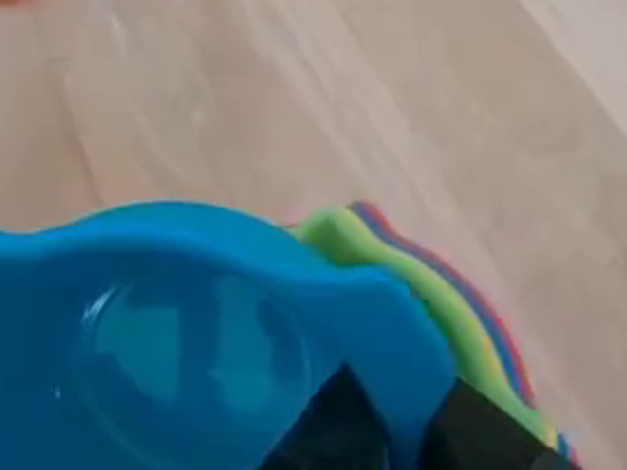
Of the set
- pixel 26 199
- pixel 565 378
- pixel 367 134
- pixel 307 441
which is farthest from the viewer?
pixel 26 199

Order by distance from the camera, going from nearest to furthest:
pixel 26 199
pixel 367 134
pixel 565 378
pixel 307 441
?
pixel 307 441, pixel 565 378, pixel 367 134, pixel 26 199

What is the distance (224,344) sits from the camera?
0.393 ft

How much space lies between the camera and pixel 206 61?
24.4 cm

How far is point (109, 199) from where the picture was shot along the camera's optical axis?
0.235 meters

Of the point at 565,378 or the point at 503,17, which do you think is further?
the point at 503,17

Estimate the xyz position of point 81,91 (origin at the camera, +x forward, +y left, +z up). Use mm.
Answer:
(252, 78, 48)

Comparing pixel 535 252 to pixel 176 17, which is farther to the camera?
pixel 176 17

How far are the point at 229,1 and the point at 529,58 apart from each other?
99 mm

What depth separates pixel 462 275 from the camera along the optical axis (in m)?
0.200

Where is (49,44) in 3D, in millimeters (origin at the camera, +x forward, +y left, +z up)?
(263, 93, 66)

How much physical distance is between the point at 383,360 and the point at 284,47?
6.52 inches

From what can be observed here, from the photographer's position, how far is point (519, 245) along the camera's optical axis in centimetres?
19.9

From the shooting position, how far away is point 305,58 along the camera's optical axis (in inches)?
9.25

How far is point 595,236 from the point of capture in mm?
195

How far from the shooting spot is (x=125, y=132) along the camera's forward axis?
0.242 meters

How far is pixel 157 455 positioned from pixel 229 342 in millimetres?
24

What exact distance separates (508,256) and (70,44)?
166 mm

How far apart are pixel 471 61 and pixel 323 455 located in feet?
0.560

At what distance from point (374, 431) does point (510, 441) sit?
14mm

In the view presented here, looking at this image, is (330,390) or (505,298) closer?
(330,390)

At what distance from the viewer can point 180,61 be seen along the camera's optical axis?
0.808 ft

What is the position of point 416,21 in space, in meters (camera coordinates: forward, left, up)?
(0.230, -0.031, 0.065)
